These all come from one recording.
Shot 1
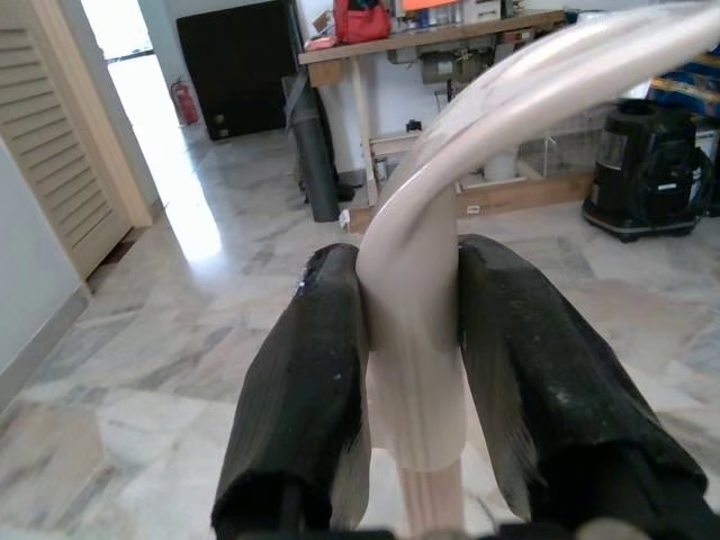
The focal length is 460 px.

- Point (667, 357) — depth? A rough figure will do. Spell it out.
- one hundred five centimetres
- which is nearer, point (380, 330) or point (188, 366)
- point (380, 330)
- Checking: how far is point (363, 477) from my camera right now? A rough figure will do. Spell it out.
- seven centimetres
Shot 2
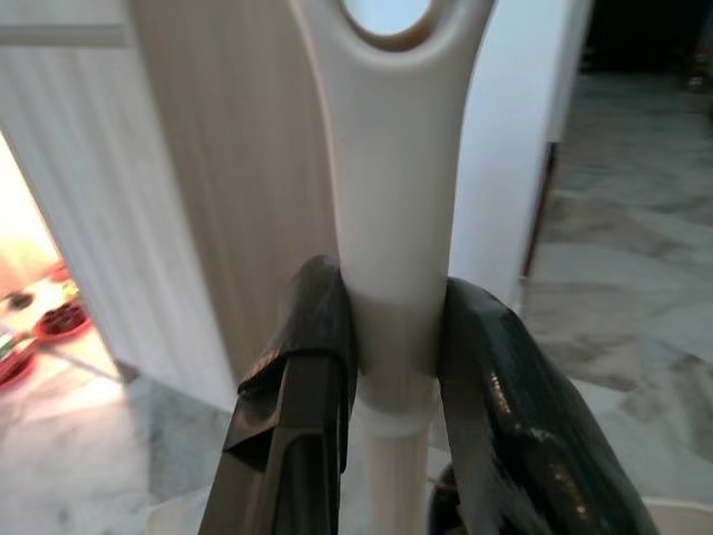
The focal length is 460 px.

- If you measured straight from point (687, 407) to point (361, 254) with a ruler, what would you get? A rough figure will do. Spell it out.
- one hundred twenty-two centimetres
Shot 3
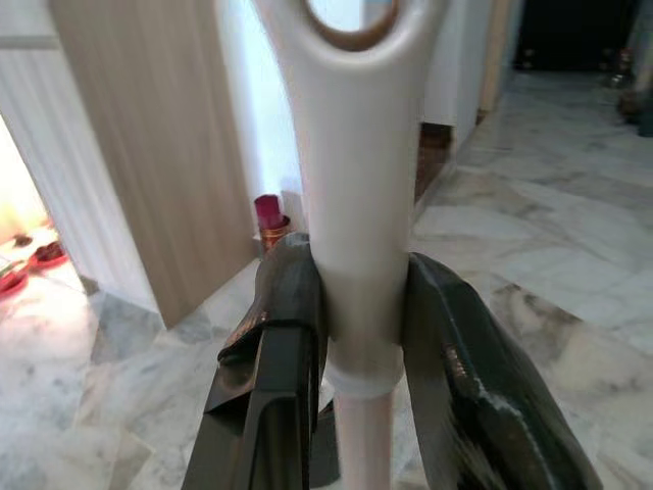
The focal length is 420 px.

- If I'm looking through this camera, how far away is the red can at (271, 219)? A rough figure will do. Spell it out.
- one hundred twenty-six centimetres
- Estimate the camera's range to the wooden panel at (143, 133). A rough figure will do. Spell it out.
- one hundred three centimetres
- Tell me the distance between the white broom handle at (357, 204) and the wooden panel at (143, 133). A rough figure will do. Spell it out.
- one hundred ten centimetres
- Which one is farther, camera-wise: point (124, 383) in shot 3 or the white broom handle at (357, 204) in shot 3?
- point (124, 383) in shot 3
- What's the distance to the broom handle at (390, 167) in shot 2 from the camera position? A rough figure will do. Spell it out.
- seven centimetres
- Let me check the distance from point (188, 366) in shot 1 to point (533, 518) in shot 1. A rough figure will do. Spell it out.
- one hundred thirty-five centimetres
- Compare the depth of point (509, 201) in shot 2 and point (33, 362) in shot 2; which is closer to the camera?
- point (509, 201) in shot 2
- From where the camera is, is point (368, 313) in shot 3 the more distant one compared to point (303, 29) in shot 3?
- yes
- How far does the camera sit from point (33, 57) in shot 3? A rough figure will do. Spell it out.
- eighty-nine centimetres
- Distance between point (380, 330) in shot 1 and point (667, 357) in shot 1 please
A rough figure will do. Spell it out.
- one hundred twenty-one centimetres
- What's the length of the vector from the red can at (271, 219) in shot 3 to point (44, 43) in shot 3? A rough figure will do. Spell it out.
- sixty-seven centimetres
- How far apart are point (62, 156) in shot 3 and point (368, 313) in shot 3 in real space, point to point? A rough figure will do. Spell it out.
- one hundred nineteen centimetres
